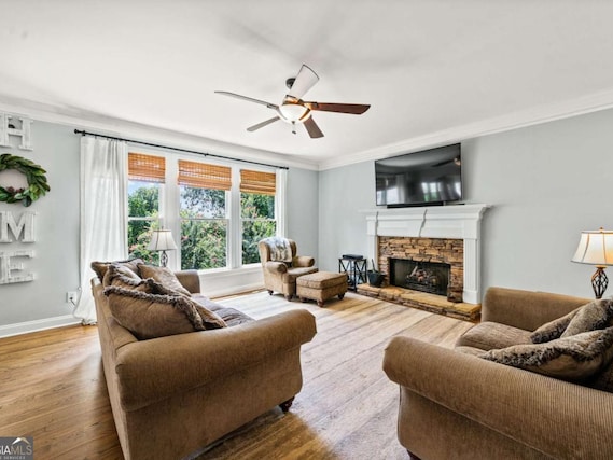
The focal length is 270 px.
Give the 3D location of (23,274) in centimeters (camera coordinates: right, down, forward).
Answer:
(-321, 50, 314)

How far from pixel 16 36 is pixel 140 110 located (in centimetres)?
131

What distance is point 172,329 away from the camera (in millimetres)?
1378

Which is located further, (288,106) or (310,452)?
(288,106)

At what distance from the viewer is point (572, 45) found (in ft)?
6.91

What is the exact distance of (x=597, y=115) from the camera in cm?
295

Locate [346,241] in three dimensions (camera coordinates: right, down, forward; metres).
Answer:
(0.82, 0.24, 5.60)

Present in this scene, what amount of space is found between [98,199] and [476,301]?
17.0 feet

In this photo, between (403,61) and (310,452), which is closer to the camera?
(310,452)

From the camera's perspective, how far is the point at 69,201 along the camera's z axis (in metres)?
3.41

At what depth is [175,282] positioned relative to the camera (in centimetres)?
268

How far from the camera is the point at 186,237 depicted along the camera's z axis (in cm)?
445

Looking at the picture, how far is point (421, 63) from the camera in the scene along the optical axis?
2.34m

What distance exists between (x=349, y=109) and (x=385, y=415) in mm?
2371

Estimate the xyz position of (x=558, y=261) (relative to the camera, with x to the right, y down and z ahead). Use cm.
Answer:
(295, 37, 318)

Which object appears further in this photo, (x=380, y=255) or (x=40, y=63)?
(x=380, y=255)

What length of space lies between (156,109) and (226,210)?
1.98m

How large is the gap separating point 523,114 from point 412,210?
5.90ft

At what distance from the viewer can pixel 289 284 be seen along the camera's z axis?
14.5 feet

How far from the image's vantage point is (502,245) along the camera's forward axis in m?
3.61

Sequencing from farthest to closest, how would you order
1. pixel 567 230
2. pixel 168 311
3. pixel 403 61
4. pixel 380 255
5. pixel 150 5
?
pixel 380 255 → pixel 567 230 → pixel 403 61 → pixel 150 5 → pixel 168 311

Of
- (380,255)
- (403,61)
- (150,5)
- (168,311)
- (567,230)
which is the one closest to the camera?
(168,311)

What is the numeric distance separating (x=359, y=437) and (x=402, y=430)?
360 millimetres
